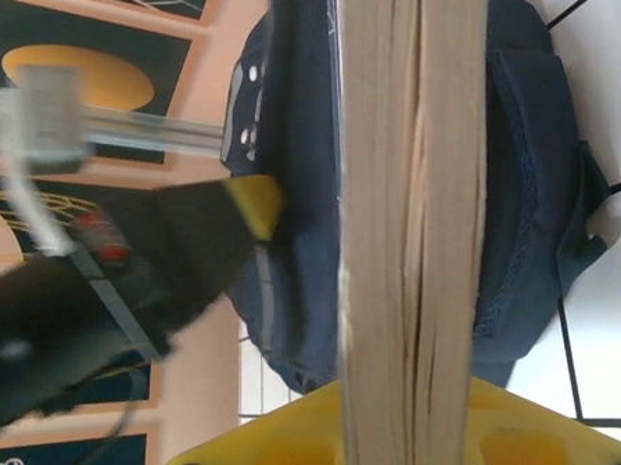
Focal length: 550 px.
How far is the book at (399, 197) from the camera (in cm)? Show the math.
Physical size ≈ 1.4 cm
Edges: (341, 196), (482, 200)
Size in pixels = sqrt((482 - 341)^2 + (200 - 196)^2) = 141 px
Depth = focal length * physical size / size in pixels = 550 * 1.4 / 141 = 5.5 cm
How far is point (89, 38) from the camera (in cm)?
64.6
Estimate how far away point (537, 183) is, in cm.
24.2
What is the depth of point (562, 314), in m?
0.269
